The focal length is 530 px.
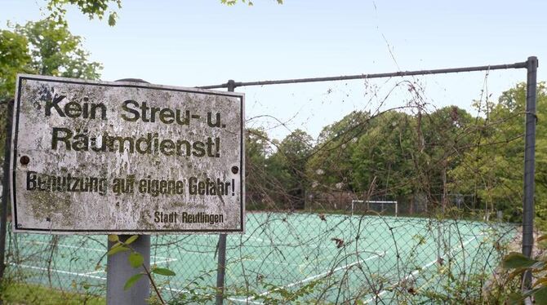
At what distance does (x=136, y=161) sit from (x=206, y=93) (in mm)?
428

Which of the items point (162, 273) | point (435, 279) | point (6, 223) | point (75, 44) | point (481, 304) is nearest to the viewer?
point (162, 273)

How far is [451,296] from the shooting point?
3738 mm

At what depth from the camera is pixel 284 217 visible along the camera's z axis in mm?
4328

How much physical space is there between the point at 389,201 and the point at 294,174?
2.66 feet

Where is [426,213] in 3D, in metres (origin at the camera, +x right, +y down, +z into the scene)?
(1.10, 0.44, 3.85)

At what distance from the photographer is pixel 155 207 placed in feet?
7.11

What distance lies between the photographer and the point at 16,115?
6.76ft

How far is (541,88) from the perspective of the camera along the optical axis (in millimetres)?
24203

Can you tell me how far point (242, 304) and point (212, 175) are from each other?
5664mm

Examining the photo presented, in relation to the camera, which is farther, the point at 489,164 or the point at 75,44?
the point at 75,44

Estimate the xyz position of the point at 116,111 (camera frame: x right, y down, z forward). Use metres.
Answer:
(-0.64, -0.17, 2.17)

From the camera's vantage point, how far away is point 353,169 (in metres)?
4.12

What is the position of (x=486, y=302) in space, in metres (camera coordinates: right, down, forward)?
(1.35, 0.96, 3.38)

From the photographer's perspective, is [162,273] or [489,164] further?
[489,164]

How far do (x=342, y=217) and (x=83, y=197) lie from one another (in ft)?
7.80

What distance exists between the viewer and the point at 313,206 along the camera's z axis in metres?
4.24

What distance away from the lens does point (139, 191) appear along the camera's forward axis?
7.04 feet

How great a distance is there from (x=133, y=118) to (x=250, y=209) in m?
2.39

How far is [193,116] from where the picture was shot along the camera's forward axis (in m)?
2.29

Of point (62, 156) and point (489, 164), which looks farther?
point (489, 164)

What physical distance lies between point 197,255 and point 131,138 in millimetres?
16433

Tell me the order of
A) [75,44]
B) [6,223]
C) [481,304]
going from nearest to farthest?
[481,304]
[6,223]
[75,44]
